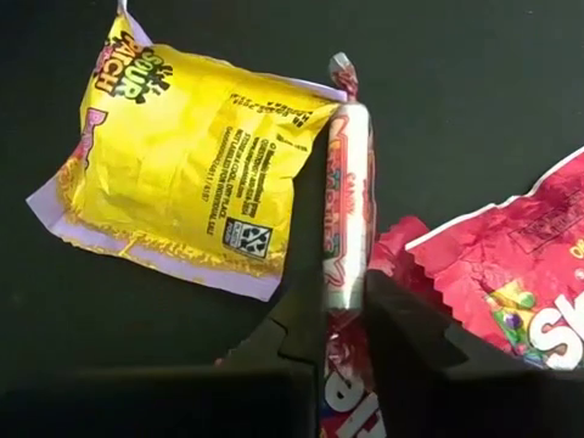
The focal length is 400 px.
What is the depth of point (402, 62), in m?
0.13
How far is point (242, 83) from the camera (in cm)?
11.3
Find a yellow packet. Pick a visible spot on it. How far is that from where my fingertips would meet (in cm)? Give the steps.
Where the fingertips would meet: pixel (352, 287), depth ≈ 10.9 cm
Yellow packet: pixel (183, 164), depth ≈ 10.5 cm
Forward = object depth − fingertip depth = 10.5 − 10.9 = -0.4 cm
Right of the fingertips ≈ -4.5 cm
Down from the fingertips ≈ -3.3 cm
Distance = √(forward² + right² + down²) = √((-0.4)² + (-4.5)² + (-3.3)²) = 5.6 cm
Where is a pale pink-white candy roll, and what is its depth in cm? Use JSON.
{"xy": [343, 170], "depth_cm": 11.0}
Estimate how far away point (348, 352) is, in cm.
10.0
